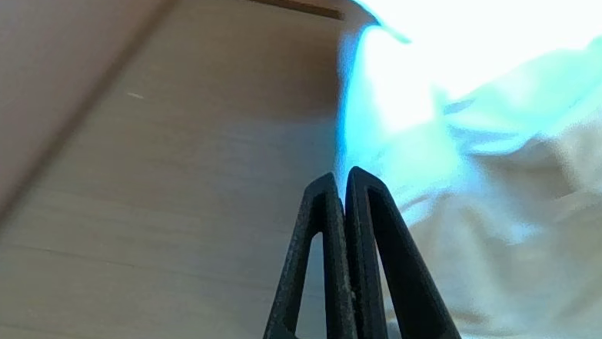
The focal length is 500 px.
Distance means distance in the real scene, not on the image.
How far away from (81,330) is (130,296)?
116mm

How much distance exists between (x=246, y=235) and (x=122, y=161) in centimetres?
38.1

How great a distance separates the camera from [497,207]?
1.964 ft

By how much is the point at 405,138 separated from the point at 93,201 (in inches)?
31.71

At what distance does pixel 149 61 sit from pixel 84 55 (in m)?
0.389

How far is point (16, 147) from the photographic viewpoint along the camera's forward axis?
3.461 feet

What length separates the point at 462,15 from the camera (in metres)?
0.753

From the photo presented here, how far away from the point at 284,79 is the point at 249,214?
73.5 centimetres

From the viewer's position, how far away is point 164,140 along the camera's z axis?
4.564ft

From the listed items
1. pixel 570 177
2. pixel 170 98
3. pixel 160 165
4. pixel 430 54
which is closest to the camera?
pixel 570 177

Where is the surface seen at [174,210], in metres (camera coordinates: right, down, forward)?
(-0.303, 0.099, 1.197)

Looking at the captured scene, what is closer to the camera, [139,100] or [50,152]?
[50,152]

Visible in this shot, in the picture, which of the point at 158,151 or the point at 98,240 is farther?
the point at 158,151

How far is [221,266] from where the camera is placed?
3.622 ft

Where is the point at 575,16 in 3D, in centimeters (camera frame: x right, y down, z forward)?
(36.5, -20.3, 68.7)

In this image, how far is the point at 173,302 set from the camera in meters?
0.995

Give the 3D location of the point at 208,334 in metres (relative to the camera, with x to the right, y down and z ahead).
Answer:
(-0.182, 0.323, 0.960)

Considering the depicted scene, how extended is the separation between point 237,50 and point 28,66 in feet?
3.179

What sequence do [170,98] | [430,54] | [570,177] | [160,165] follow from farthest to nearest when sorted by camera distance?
[170,98]
[160,165]
[430,54]
[570,177]

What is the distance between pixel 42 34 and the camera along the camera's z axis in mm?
1089

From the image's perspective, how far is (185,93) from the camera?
1609 millimetres

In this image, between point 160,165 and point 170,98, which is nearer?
point 160,165

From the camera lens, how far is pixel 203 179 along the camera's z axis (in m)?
1.309
